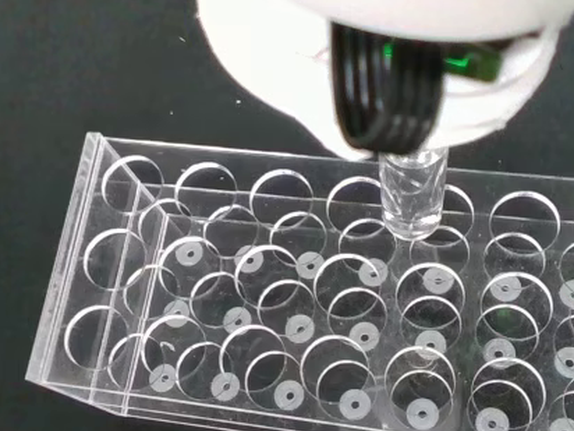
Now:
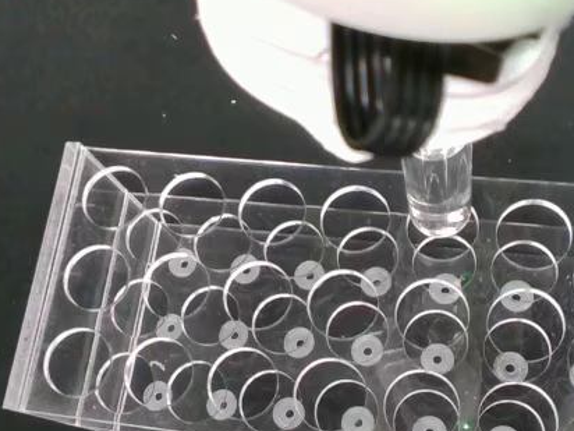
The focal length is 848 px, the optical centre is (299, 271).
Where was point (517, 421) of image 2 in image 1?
[505, 403]
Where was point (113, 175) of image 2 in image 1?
[128, 165]
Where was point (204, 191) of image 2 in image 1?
[215, 181]
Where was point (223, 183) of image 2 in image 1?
[235, 172]
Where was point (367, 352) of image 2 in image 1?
[363, 338]
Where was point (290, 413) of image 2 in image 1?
[290, 395]
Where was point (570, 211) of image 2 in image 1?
[558, 202]
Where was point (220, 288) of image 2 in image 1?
[229, 273]
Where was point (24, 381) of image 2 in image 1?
[45, 354]
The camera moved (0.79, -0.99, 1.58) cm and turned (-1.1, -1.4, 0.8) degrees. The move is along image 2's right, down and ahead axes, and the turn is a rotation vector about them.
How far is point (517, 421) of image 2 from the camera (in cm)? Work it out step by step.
Same point in image 1: (505, 403)
Lens distortion: small
Corrected for the turn = (505, 403) rotated by (1.1, 1.4, -0.8) degrees = (528, 384)
Parallax in y = 384 - 421 = -37 px
Pixels from centre = 384 - 271 = 113 px
Depth = (focal length * move down - pixels from centre * move ahead) / parallax = (848 * (-0.99) - 113 * 1.58) / (-37) = (-839.52 - 178.54) / (-37) = -1018.06 / (-37) = 27.5 cm
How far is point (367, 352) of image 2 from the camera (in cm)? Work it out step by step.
Same point in image 1: (363, 338)
Lens distortion: small
Corrected for the turn = (363, 338) rotated by (1.1, 1.4, -0.8) degrees = (385, 321)
Parallax in y = 321 - 352 = -31 px
Pixels from centre = 321 - 271 = 50 px
Depth = (focal length * move down - pixels from centre * move ahead) / parallax = (848 * (-0.99) - 50 * 1.58) / (-31) = (-839.52 - 79) / (-31) = -918.52 / (-31) = 29.6 cm
